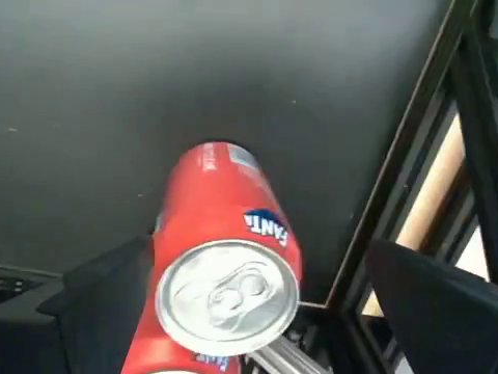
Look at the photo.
Estimate the gripper-frame move that brings the fingertips to the red Fanta can seen at column 221, row 269. (Unit: centimetres) -> In gripper coordinates, the offset from the fingertips to the red Fanta can seen at column 221, row 269 is 1.4 centimetres to the left, 2.0 centimetres down and 1.6 centimetres forward.
